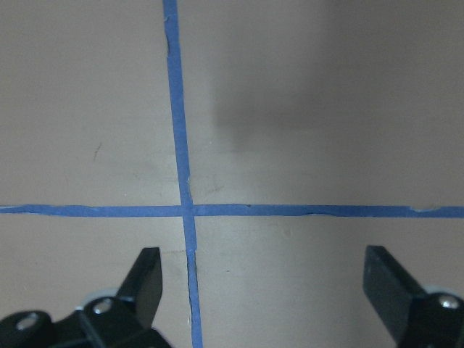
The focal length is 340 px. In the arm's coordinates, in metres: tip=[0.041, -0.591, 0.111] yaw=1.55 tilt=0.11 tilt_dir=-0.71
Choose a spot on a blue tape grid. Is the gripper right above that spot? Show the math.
Blue tape grid: at (187, 209)
Where the gripper would land: (266, 180)
Gap right in the picture ≈ -0.065 m
Gap up in the picture ≈ -0.026 m
Picture right, in the arm's axes = (cos(yaw), sin(yaw)) = (cos(1.55), sin(1.55)) = (0.021, 1.000)
Picture up, in the arm's axes = (-sin(yaw), cos(yaw)) = (-1.000, 0.021)
Move = gap right * picture right + gap up * picture up = -0.065 * (0.021, 1.000) + (-0.026) * (-1.000, 0.021) = (0.025, -0.066) m
Goal = tip + move = (0.041, -0.591) + (0.025, -0.066) = (0.066, -0.657) m
Distance to move = sqrt(0.025^2 + (-0.066)^2) = 0.071 m
Lined up (within 0.02 m)? 0.071 >= 0.02, so no
